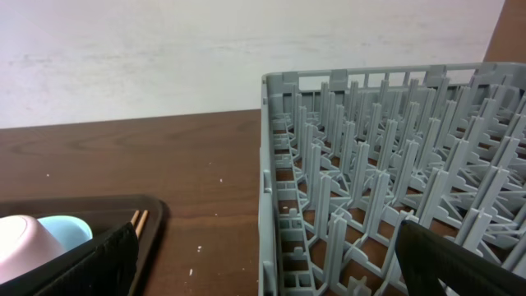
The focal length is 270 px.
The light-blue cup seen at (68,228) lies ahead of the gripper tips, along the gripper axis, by 5.4 inches.
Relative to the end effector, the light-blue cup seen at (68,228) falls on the left.
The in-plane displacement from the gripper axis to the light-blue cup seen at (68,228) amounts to 7.8 inches left and 4.6 inches down.
